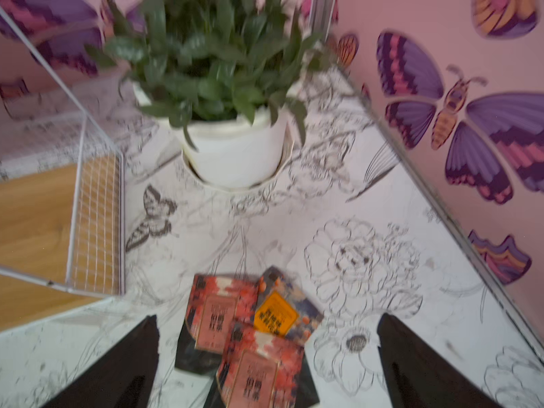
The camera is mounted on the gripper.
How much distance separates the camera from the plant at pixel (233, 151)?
9.1 in
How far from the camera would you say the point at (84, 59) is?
16.0 in
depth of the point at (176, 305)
10.4 in
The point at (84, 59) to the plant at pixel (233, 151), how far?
15.7 in
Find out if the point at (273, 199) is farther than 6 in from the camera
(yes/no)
Yes
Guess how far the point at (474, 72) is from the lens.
10.4 in
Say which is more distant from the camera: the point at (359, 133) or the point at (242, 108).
The point at (359, 133)
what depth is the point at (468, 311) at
10.3 in
